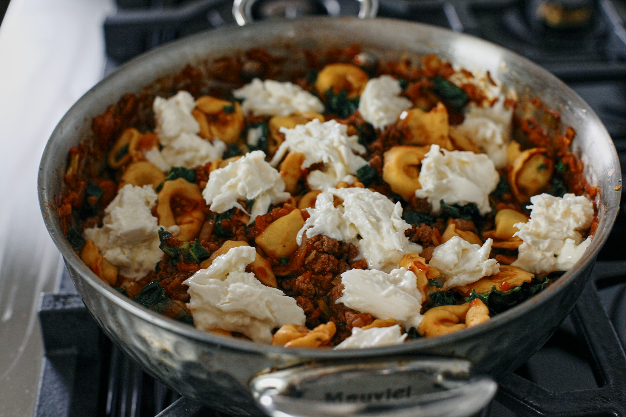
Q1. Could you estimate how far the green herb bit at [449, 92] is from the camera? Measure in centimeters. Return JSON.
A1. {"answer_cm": 51.3}

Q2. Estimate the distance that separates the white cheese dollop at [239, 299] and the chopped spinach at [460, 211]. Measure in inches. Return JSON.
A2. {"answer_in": 5.2}

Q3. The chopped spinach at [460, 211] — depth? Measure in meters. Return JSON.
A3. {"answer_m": 0.448}

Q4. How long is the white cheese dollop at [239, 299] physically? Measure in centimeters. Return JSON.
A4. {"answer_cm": 5.3}

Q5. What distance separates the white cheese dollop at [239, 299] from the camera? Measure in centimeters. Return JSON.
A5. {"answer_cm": 37.8}

